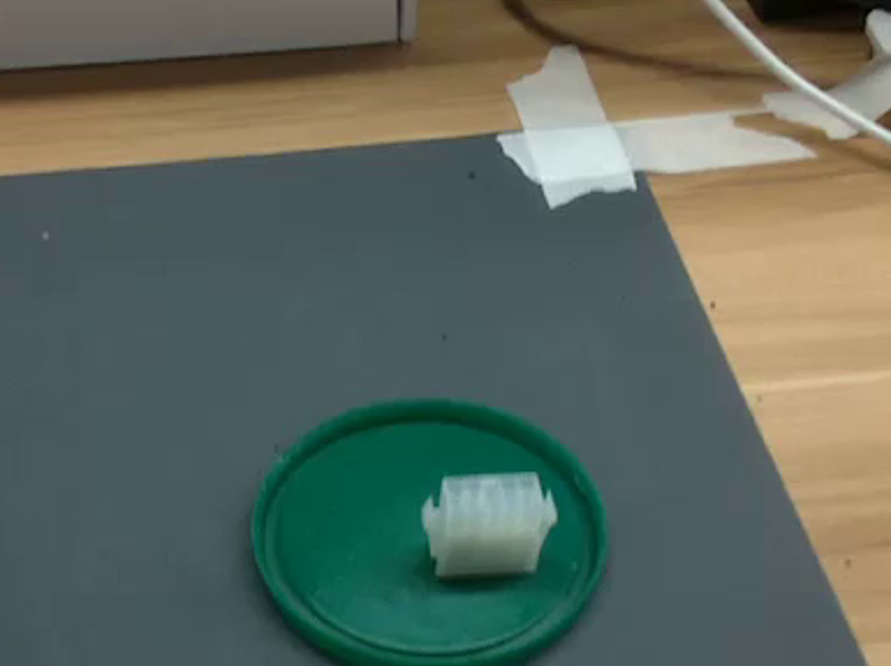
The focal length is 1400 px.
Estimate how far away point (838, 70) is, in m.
0.488
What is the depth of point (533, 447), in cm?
36.4
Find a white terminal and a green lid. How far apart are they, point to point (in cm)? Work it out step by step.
White terminal: at (487, 526), depth ≈ 32.7 cm
Green lid: at (336, 519), depth ≈ 35.3 cm
Difference in the image plane ≈ 3.5 cm
Depth difference = 35.3 − 32.7 = 2.6 cm
Total distance = √(difference in the image plane² + depth difference²) = √(3.5² + 2.6²) = 4.4 cm
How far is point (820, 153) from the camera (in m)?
0.454
